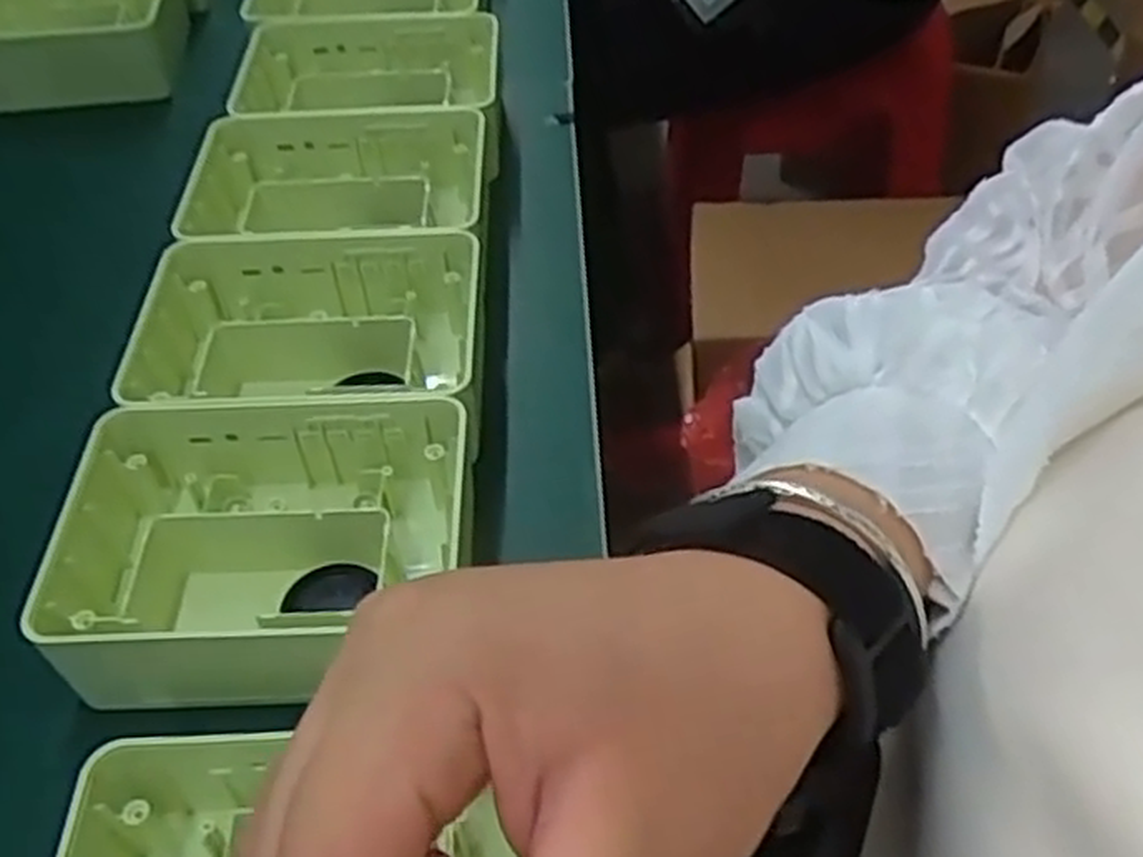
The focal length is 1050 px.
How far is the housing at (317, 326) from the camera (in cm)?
45.8
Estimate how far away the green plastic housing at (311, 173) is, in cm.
52.6
